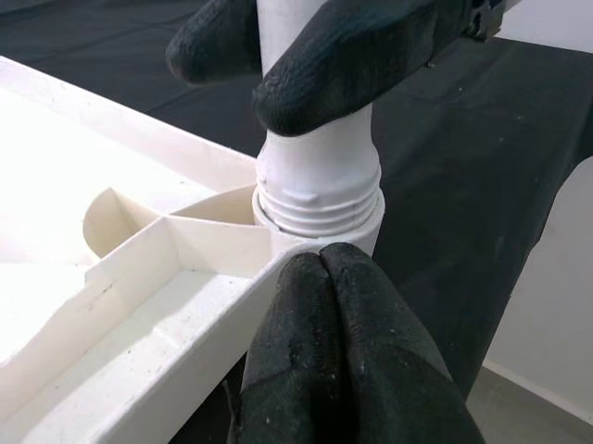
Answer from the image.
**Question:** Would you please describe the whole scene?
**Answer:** Dark gripper fingers reach in from the top and bottom of the view, around an upright white object with ridges near its lower end. It stands at the corner of a white tray-like structure with raised walls and dividers. A black sheet-like surface fills much of the background, with paler surfaces at the right.

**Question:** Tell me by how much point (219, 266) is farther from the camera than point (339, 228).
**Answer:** 4.0 centimeters

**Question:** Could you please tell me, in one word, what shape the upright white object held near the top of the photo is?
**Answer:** Cylindrical

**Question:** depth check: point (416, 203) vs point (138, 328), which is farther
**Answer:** point (416, 203)

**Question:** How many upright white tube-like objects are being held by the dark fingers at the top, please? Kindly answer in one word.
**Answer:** One

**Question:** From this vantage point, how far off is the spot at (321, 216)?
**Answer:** 14.4 centimeters

